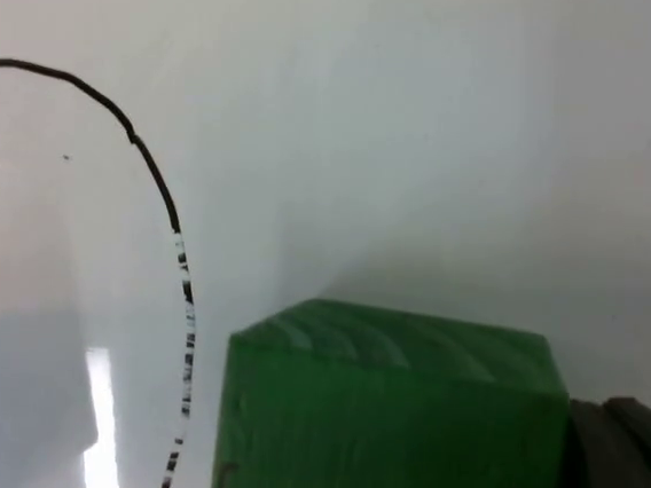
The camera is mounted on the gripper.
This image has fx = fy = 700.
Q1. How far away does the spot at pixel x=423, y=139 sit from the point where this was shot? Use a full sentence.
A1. The spot at pixel x=423, y=139 sits 14.5 cm from the camera.

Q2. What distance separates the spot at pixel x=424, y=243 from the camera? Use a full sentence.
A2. The spot at pixel x=424, y=243 has a depth from the camera of 14.5 cm.

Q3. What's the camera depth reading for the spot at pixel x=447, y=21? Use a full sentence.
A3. The camera sees the spot at pixel x=447, y=21 at a depth of 14.4 cm.

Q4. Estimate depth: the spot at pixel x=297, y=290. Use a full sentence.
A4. The spot at pixel x=297, y=290 is at a depth of 15.2 cm.

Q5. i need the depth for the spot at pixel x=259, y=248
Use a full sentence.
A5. The depth of the spot at pixel x=259, y=248 is 15.4 cm.

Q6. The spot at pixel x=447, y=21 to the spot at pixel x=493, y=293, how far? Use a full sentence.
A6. The spot at pixel x=447, y=21 and the spot at pixel x=493, y=293 sit about 5.6 cm from each other.

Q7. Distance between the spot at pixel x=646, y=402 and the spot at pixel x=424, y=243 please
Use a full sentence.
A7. From the spot at pixel x=646, y=402 to the spot at pixel x=424, y=243 it is 5.3 cm.

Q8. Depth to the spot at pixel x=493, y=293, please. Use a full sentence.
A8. In camera coordinates, the spot at pixel x=493, y=293 has a depth of 14.2 cm.

